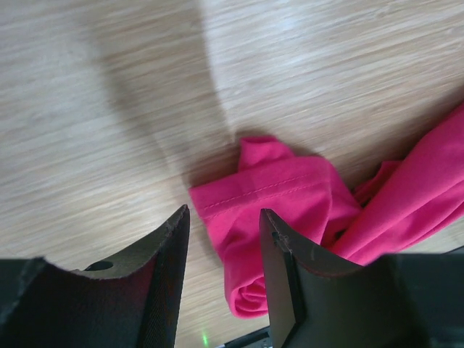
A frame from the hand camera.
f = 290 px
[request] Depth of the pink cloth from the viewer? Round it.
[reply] 19 centimetres
